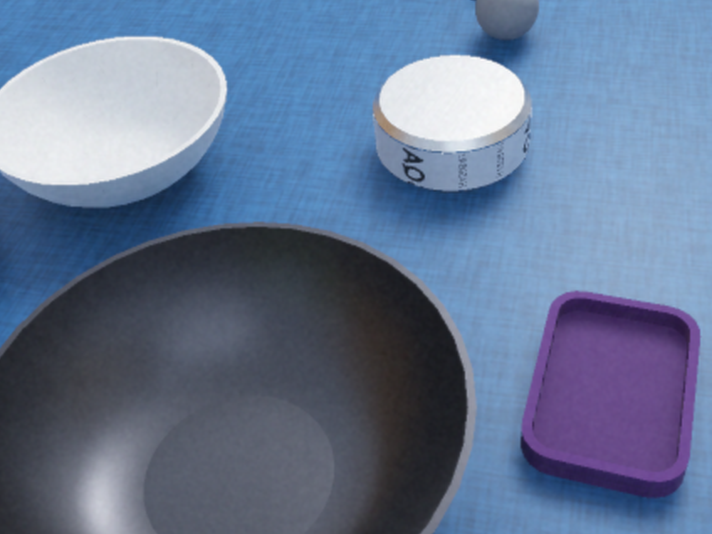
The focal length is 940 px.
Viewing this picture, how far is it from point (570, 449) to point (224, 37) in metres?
0.377

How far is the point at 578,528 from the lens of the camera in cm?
35.8

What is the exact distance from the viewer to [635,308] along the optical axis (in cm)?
41.6

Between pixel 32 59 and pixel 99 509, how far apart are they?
14.32 inches

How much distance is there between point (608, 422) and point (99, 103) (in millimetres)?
349

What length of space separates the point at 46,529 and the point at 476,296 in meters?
0.212

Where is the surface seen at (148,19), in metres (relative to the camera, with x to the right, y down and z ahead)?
(-0.145, -0.173, 0.648)

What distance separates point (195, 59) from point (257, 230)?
0.559ft

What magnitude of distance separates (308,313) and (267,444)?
0.060 metres

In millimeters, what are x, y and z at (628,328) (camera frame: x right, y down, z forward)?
(122, 27, 418)

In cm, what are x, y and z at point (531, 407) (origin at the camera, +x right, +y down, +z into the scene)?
(7.1, 5.7, 38.3)

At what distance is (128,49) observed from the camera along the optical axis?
55.2 cm

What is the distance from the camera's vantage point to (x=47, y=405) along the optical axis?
384 millimetres

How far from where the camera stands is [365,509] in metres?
0.362

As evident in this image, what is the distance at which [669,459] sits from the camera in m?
0.372

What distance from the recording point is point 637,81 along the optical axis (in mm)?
550

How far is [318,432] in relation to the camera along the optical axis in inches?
15.48

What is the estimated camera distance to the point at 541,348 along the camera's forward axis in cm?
40.4
